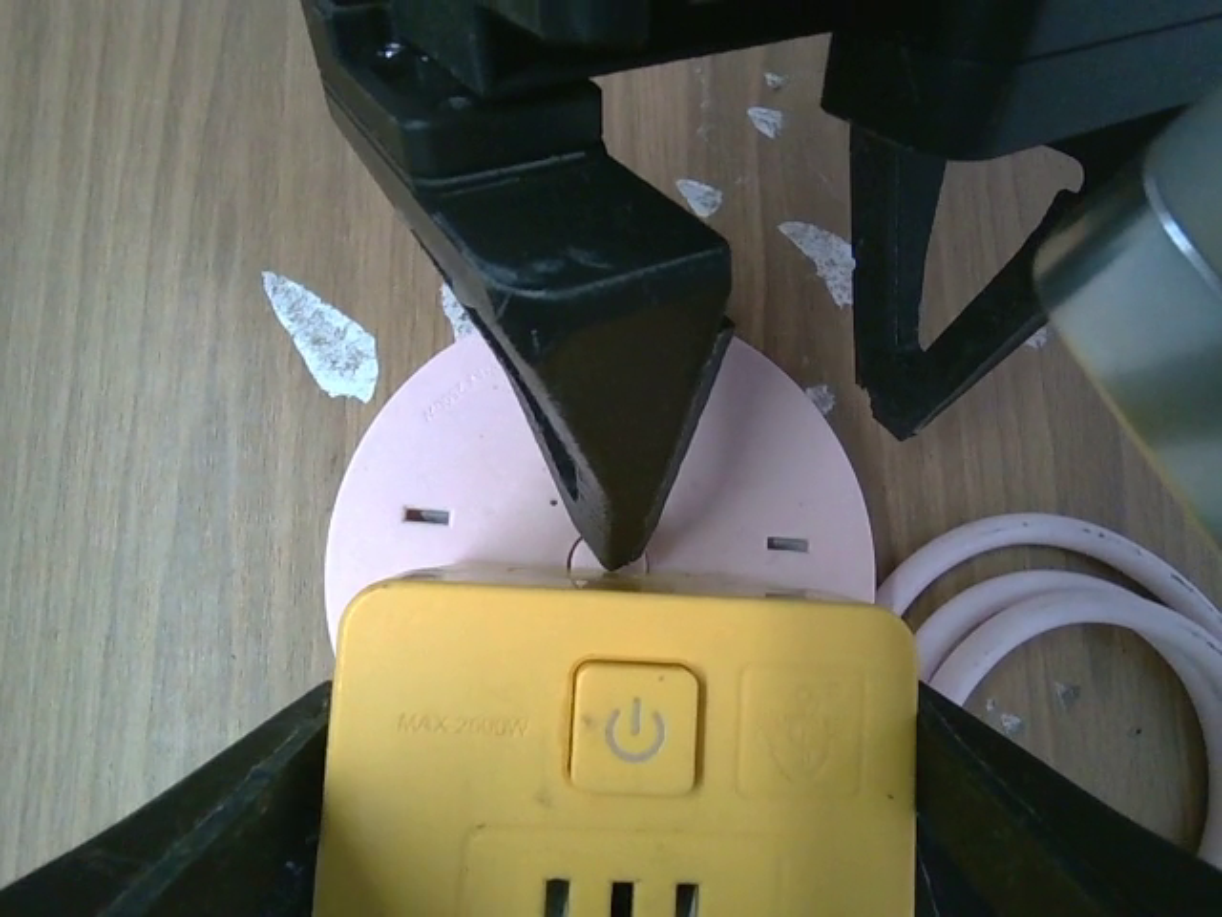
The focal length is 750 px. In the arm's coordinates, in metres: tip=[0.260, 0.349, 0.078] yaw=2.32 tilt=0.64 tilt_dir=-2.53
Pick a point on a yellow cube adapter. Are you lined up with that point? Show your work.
Yellow cube adapter: pixel (554, 749)
Spot straight below the gripper: (617, 718)
Error right in the image ≈ -0.008 m
Error up in the image ≈ -0.002 m
Image right, in the arm's axes = (cos(yaw), sin(yaw)) = (cos(2.32), sin(2.32)) = (-0.681, 0.732)
Image up, in the arm's axes = (-sin(yaw), cos(yaw)) = (-0.732, -0.681)
Move = error right × image right + error up × image up = -0.008 × (-0.681, 0.732) + (-0.002) × (-0.732, -0.681) = (0.007, -0.004) m
Goal = tip + move = (0.260, 0.349) + (0.007, -0.004) = (0.267, 0.345) m
Distance to move = √(0.007² + (-0.004)²) = 0.008 m
Lined up (within 0.02 m)? 0.008 < 0.02, so yes
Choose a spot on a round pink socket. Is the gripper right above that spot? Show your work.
Round pink socket: pixel (447, 486)
Spot straight below the gripper: (617, 718)
Error right in the image ≈ -0.027 m
Error up in the image ≈ 0.035 m
Image right, in the arm's axes = (cos(yaw), sin(yaw)) = (cos(2.32), sin(2.32)) = (-0.681, 0.732)
Image up, in the arm's axes = (-sin(yaw), cos(yaw)) = (-0.732, -0.681)
Move = error right × image right + error up × image up = -0.027 × (-0.681, 0.732) + 0.035 × (-0.732, -0.681) = (-0.007, -0.044) m
Goal = tip + move = (0.260, 0.349) + (-0.007, -0.044) = (0.253, 0.305) m
Distance to move = √((-0.007)² + (-0.044)²) = 0.045 m
Lined up (within 0.02 m)? 0.045 ≥ 0.02, so no
